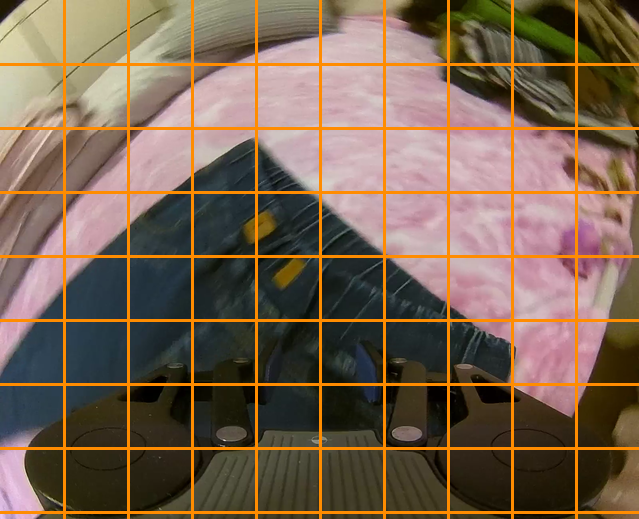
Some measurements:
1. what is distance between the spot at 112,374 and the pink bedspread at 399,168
It comes to 35.9cm.
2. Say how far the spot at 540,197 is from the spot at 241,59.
It comes to 68.9cm.
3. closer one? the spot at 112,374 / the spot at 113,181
The spot at 112,374 is closer to the camera.
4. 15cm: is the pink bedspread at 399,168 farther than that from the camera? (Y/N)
Y
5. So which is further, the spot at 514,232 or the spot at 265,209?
The farther one is the spot at 265,209.
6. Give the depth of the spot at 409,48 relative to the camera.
41.9cm from the camera.
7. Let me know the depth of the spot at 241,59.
It's about 55.8cm away.
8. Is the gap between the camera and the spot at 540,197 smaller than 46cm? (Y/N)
Y
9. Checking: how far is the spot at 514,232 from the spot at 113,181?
The distance is about 62.0cm.
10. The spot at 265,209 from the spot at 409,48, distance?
About 45.3cm apart.
